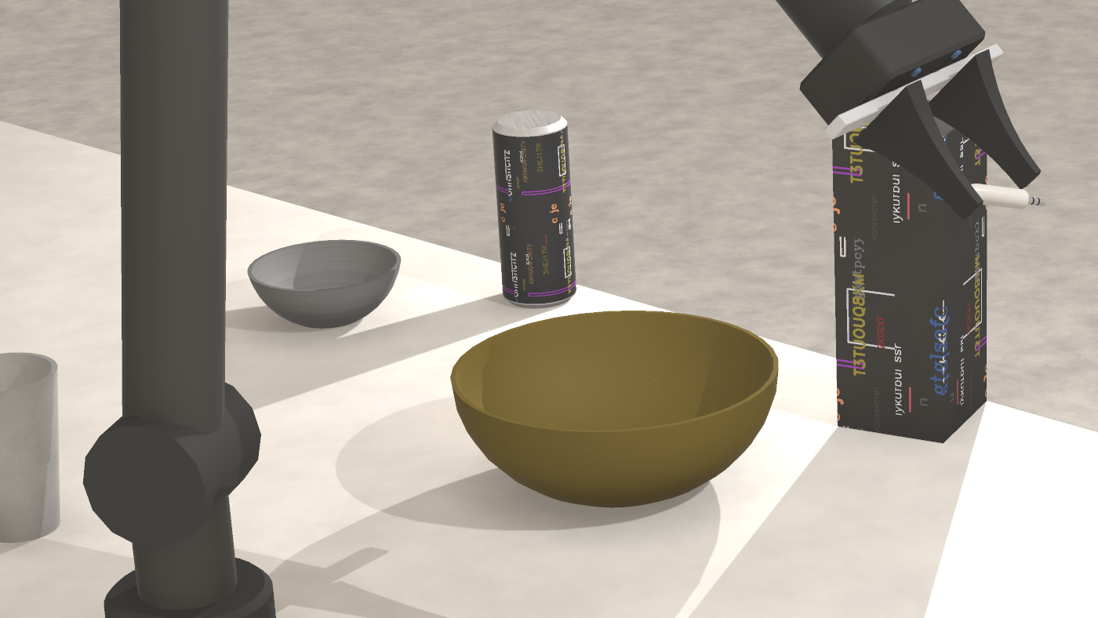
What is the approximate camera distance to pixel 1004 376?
12.212 feet

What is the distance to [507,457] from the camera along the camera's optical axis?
5.118ft

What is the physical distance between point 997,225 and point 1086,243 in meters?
0.164

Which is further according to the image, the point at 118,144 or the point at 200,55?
the point at 118,144

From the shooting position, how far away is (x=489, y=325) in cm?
189.6

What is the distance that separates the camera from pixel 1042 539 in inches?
59.99

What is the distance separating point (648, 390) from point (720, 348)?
0.180ft

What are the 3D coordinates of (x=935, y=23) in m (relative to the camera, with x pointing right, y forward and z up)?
(0.179, 1.248, 0.132)

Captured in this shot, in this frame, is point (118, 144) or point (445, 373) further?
point (118, 144)

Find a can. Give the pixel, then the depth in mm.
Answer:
[534, 209], 1894 mm

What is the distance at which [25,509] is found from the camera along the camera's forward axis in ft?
5.210

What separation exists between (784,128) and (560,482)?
3396 millimetres

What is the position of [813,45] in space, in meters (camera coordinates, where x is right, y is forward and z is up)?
(0.124, 1.259, 0.123)

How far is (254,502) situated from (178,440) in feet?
0.870

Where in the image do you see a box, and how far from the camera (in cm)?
[907,294], 163.7 cm

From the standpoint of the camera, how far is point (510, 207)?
1.899 metres

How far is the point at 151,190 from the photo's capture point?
1.337m

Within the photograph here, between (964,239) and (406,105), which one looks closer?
(964,239)

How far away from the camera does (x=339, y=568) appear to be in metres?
1.538
